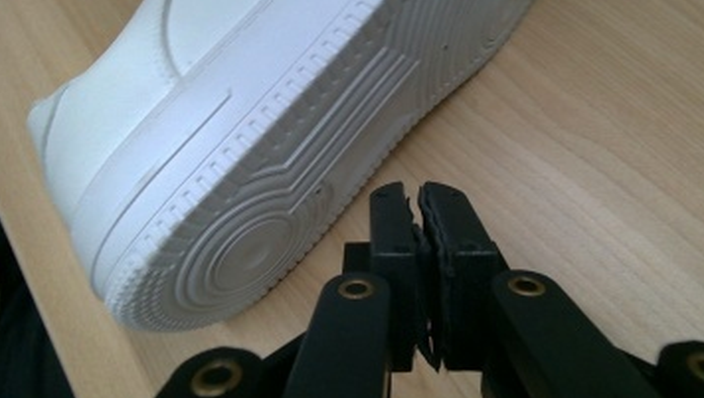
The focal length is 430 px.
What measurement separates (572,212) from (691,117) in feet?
0.234

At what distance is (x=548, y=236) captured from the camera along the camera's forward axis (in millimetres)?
176

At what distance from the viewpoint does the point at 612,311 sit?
162mm

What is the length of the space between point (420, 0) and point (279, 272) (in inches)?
4.56

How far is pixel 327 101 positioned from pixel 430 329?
0.240 feet

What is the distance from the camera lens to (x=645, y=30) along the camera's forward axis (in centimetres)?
19.9

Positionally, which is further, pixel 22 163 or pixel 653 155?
pixel 22 163

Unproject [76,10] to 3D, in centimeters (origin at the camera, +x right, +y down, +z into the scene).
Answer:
(-17.4, -11.9, 27.8)

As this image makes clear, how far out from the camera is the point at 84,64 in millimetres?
260

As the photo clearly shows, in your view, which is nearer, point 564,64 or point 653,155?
point 653,155

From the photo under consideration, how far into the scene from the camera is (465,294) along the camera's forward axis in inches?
3.00

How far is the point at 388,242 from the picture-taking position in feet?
0.266

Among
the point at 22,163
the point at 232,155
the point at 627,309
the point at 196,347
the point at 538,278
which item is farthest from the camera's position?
the point at 22,163

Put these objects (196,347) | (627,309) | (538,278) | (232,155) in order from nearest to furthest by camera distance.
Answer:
(538,278) < (232,155) < (627,309) < (196,347)

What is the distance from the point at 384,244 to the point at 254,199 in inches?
2.47

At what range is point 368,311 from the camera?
6.5 cm

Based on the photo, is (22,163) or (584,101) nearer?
(584,101)

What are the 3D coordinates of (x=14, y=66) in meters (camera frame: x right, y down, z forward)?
(-0.204, -0.081, 0.270)

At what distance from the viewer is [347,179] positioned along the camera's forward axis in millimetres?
170

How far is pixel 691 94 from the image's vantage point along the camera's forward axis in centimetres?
18.4

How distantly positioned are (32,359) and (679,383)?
341 mm

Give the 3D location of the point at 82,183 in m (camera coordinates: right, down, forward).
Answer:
(-0.082, -0.005, 0.135)

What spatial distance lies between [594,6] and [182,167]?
21.1cm
